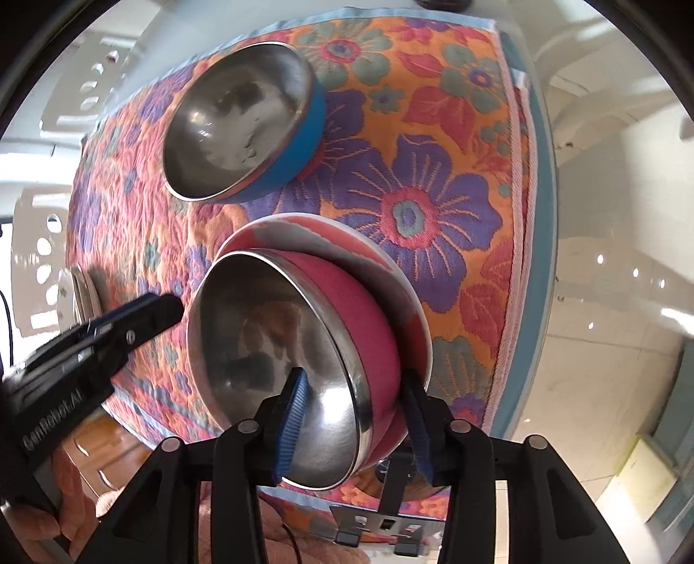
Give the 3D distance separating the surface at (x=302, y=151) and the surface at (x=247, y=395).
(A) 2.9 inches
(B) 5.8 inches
(B)

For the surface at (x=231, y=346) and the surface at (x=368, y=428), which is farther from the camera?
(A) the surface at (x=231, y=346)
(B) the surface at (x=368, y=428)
(A)

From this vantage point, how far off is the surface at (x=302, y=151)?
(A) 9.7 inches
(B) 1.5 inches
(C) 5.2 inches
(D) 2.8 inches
(C)

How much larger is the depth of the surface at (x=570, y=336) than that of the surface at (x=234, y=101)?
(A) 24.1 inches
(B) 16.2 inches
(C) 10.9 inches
(A)

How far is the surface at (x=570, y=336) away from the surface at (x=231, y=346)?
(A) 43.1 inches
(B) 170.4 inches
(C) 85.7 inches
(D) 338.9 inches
(A)

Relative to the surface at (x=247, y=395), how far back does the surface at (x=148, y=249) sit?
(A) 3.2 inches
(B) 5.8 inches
(A)

